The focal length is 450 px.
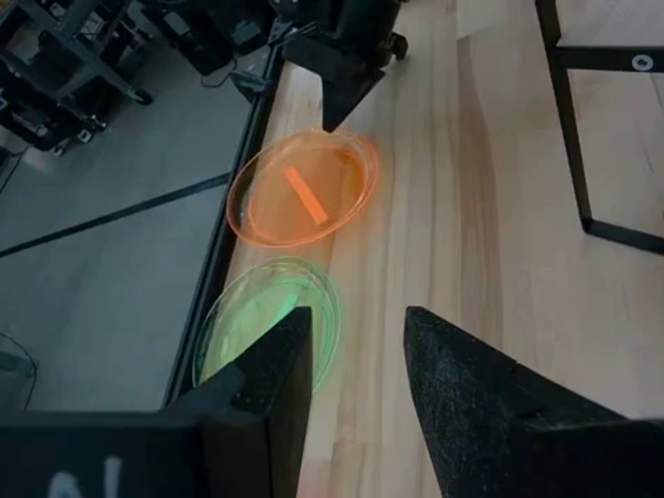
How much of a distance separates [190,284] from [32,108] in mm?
2670

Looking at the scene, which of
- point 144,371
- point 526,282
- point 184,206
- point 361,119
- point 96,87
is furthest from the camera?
point 96,87

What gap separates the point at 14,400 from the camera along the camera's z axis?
225.8 centimetres

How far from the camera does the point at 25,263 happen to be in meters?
3.114

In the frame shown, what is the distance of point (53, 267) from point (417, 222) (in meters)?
3.092

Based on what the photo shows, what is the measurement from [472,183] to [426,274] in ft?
0.279

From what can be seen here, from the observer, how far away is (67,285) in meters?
2.607

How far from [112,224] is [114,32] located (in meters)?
1.977

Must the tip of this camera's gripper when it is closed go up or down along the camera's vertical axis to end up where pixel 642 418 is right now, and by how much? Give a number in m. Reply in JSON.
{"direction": "down", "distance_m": 0.068}

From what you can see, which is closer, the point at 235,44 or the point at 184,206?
the point at 184,206

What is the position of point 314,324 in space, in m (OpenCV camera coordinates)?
(-0.015, 0.063, 0.373)

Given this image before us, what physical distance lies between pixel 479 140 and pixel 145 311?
1.975 m

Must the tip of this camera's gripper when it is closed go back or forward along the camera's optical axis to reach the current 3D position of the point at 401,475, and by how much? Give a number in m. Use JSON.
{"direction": "forward", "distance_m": 0.169}

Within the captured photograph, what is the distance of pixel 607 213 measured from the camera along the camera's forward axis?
292mm

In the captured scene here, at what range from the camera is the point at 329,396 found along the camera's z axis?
0.333 m

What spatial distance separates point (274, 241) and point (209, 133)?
2349 mm

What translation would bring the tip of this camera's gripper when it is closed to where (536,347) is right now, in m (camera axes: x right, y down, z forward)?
(0.116, 0.041, 0.165)

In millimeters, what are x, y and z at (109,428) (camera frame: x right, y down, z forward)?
(-18, 14, 35)

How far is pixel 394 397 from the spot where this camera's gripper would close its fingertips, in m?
0.216

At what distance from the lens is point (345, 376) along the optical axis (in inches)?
13.19

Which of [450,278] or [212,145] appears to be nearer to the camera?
[450,278]

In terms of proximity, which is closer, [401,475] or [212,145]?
[401,475]

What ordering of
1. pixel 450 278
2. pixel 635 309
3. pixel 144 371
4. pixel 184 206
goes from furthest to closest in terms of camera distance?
pixel 184 206
pixel 144 371
pixel 450 278
pixel 635 309

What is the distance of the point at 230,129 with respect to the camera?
250.1 centimetres

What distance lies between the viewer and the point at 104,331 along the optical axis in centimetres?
215.3

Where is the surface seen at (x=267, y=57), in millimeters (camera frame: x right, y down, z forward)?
(-92, -273, 638)

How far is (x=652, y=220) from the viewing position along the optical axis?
27.6 centimetres
